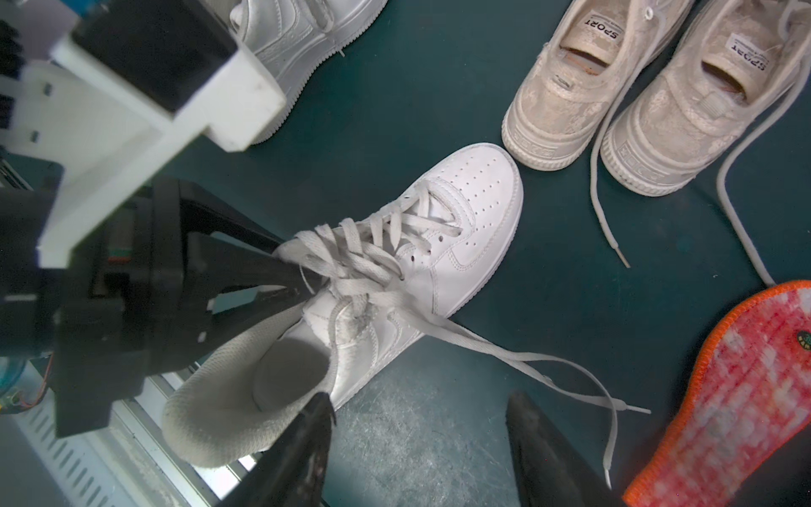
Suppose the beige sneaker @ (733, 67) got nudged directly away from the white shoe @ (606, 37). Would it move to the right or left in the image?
right
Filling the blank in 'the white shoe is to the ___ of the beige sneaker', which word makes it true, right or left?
left
